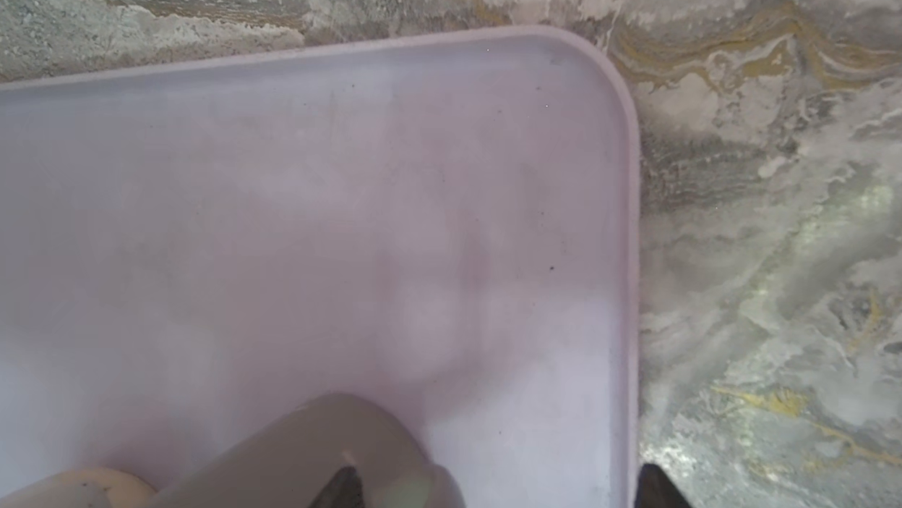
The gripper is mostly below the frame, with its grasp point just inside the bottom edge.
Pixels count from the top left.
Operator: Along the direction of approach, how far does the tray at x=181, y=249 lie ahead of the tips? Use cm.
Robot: It's 11.9 centimeters.
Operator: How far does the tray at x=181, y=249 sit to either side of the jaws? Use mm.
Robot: 136 millimeters to the left, roughly.
